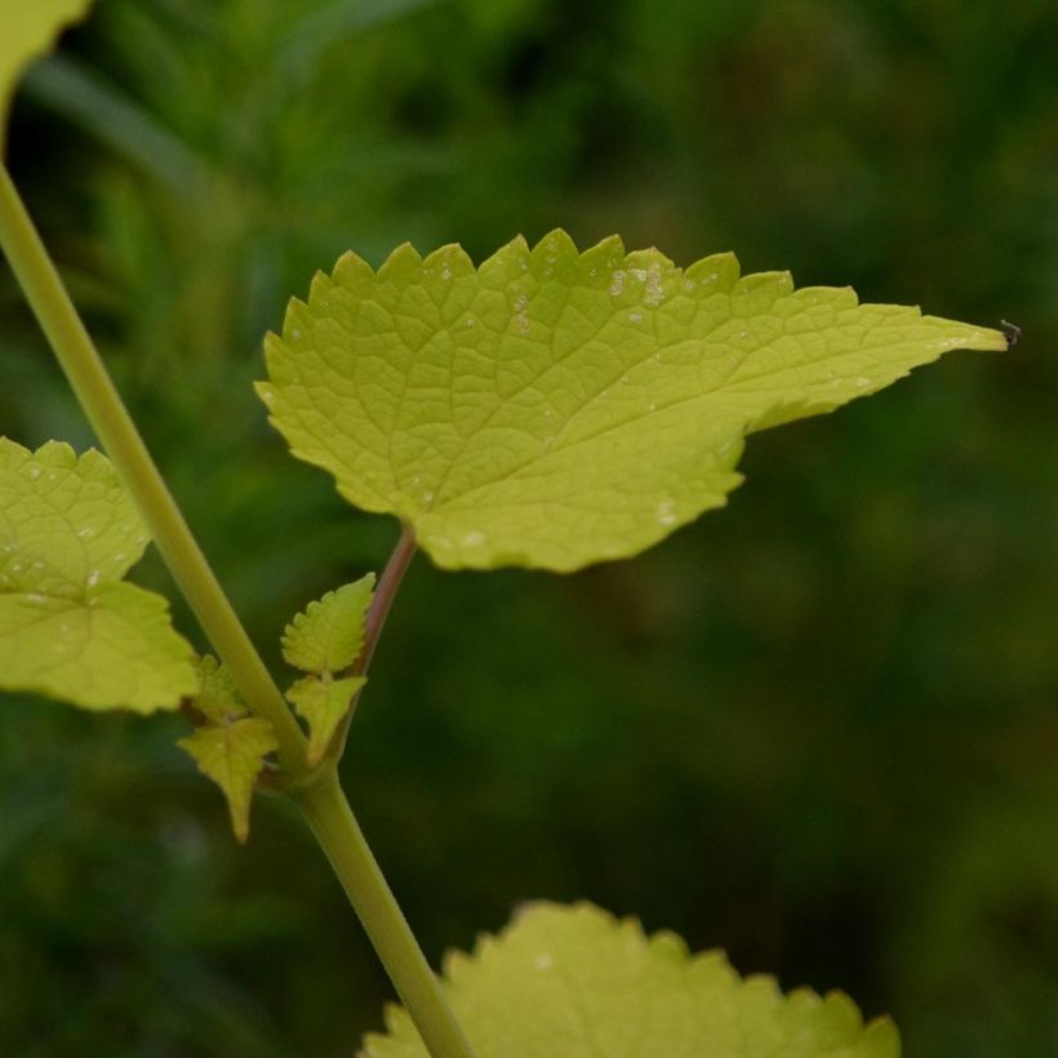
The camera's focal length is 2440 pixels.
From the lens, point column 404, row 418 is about 8 inches away.
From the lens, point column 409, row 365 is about 8 inches away.
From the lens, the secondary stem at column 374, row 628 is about 8 inches away.
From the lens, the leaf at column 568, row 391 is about 8 inches away.
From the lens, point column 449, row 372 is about 8 inches away.
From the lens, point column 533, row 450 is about 8 inches away.
